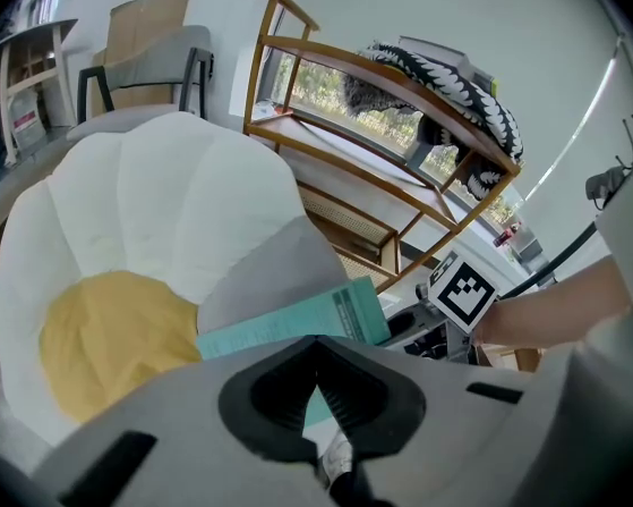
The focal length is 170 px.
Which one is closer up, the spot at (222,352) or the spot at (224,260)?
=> the spot at (222,352)
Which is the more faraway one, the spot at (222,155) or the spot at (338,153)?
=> the spot at (338,153)
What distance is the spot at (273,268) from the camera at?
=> approximately 27.4cm
